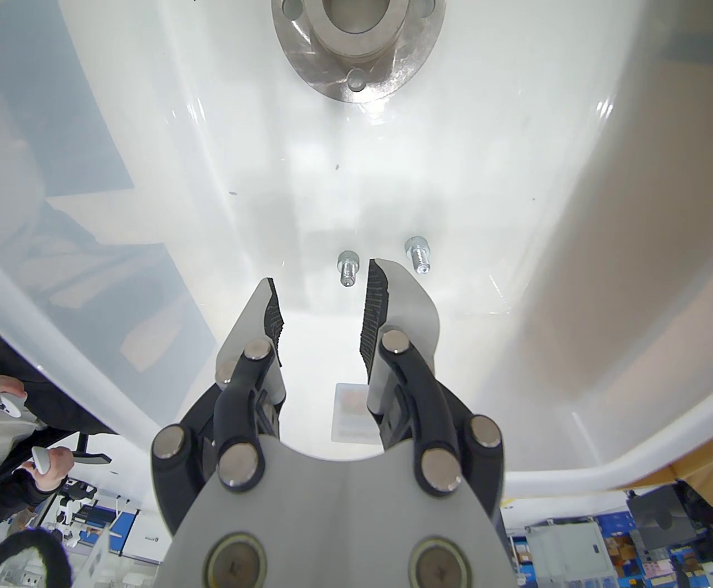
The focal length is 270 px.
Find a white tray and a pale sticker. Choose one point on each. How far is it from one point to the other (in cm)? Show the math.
White tray: pixel (556, 222), depth ≈ 12.8 cm
Pale sticker: pixel (352, 411), depth ≈ 13.5 cm
Difference in the image plane ≈ 14.1 cm
Depth difference = 13.5 - 12.8 = 0.7 cm
Distance = √(difference in the image plane² + depth difference²) = √(14.1² + 0.7²) = 14.1 cm
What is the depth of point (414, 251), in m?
0.139
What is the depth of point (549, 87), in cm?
9.5
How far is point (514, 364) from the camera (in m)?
0.156
